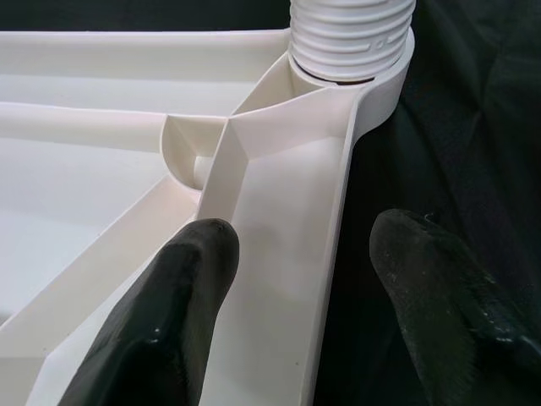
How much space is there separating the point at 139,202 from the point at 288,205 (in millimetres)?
71

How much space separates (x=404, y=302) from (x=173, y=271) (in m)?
0.056

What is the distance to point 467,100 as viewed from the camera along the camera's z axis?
0.580ft

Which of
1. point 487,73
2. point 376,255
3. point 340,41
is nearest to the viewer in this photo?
point 376,255

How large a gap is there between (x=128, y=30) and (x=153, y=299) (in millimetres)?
266

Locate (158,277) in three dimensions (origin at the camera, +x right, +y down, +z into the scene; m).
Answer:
(-0.021, 0.014, 0.065)

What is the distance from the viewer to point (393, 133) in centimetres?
18.1

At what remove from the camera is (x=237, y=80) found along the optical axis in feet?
0.658

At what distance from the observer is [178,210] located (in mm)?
174

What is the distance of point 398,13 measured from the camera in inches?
5.17

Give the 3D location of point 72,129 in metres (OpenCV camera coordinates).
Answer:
(-0.120, -0.045, 0.205)

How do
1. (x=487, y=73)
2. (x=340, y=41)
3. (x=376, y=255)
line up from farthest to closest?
(x=487, y=73) > (x=340, y=41) > (x=376, y=255)

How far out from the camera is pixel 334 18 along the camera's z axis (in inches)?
5.20

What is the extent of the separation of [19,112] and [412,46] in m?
0.226

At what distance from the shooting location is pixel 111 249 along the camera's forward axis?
0.160 metres

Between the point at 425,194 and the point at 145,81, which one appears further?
the point at 145,81

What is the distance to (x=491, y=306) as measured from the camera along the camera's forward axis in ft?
0.192

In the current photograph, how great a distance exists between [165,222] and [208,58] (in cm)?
9.7

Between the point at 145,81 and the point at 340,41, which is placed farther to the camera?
the point at 145,81

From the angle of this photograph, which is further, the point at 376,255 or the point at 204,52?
the point at 204,52

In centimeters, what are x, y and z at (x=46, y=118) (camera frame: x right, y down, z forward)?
(-13.6, -5.2, 20.6)

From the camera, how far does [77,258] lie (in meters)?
0.151

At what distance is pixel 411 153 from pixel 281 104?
0.071 m
